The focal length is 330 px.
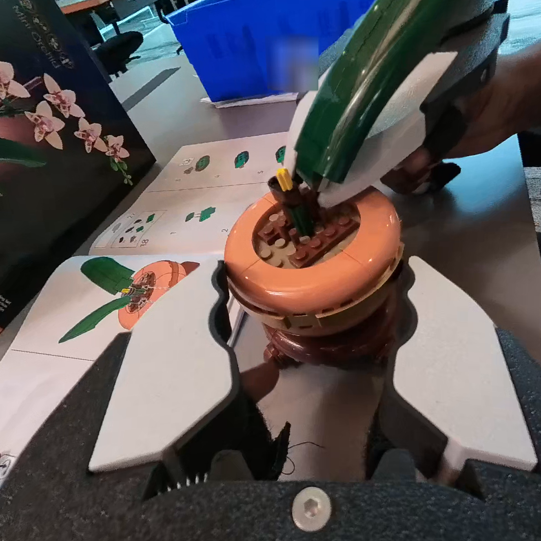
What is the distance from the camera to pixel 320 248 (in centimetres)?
13.5

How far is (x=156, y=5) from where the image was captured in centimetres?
293.7

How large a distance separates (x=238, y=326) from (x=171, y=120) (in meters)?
0.413

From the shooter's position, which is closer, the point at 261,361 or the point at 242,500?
the point at 242,500

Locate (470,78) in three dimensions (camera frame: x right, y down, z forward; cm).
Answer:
(8.5, -8.1, 13.1)

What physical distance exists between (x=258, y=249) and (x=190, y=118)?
421 millimetres

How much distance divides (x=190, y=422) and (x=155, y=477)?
0.011m

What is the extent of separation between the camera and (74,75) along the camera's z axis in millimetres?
331

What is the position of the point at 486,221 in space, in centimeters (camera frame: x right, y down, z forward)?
(14.4, -3.2, 20.2)

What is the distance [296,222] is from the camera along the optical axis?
5.54 inches

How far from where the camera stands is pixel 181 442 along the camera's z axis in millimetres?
65

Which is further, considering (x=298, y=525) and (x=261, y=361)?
(x=261, y=361)

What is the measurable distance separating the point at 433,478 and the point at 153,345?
0.073 meters

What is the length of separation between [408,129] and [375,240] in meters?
0.049

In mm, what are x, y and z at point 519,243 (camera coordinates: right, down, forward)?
(152, -16, 182)

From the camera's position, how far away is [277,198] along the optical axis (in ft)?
0.456

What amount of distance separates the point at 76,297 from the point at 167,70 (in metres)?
0.634

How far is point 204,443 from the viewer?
0.068 meters

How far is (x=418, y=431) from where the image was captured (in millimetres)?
62

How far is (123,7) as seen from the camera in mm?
2152
